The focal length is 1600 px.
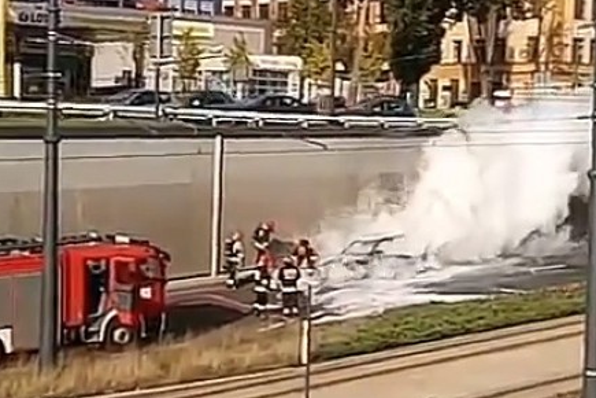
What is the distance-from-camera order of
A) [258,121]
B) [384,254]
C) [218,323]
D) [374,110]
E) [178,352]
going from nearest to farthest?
1. [178,352]
2. [218,323]
3. [384,254]
4. [258,121]
5. [374,110]

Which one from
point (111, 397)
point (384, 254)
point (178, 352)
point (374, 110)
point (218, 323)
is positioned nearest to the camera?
point (111, 397)

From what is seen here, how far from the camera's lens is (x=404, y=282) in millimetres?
41093

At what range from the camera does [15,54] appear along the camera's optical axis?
78.5 meters

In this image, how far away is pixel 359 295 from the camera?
38.5 m

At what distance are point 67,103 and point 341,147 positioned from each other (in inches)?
496

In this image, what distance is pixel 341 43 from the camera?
254 ft

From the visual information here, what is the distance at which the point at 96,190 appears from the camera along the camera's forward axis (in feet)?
143

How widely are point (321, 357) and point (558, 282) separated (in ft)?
48.2

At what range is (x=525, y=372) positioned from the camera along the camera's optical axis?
26813 mm

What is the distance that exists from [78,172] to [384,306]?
419 inches

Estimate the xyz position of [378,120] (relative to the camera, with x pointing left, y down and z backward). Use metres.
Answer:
(-2.81, -2.74, -55.63)

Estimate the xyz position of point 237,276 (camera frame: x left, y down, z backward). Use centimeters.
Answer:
(160, 205, -4249)

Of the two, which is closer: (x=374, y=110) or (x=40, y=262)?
(x=40, y=262)

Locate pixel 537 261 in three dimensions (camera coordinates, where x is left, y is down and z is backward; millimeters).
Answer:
(-6839, 1778, -45609)

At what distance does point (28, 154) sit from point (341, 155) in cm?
1220

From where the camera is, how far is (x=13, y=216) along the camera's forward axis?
136ft

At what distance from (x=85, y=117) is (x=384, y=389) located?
31.9 metres

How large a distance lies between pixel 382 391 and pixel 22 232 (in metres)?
18.6

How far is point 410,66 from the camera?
7745cm

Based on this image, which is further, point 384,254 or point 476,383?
point 384,254

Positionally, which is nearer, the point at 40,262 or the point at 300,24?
the point at 40,262

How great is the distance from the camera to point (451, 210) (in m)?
45.4
